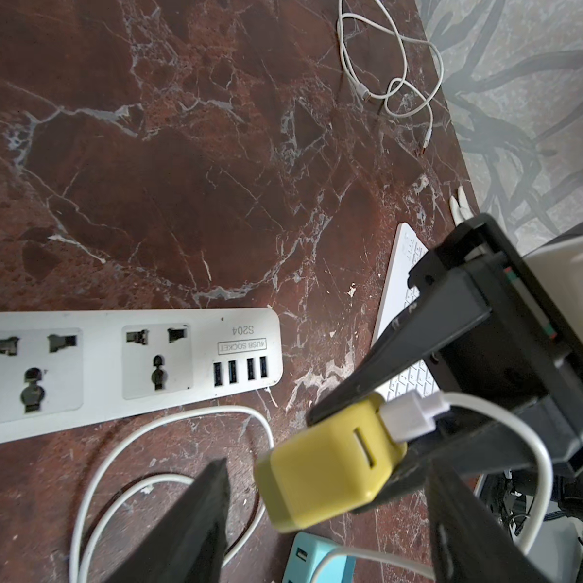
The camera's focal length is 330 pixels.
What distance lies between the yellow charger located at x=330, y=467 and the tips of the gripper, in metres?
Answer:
0.012 metres
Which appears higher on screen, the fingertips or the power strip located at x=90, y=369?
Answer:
The power strip located at x=90, y=369
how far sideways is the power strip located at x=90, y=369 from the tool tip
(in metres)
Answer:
Left by 0.109 metres
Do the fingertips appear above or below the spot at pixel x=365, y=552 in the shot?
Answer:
Above
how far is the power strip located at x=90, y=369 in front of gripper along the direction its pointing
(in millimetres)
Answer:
57 millimetres
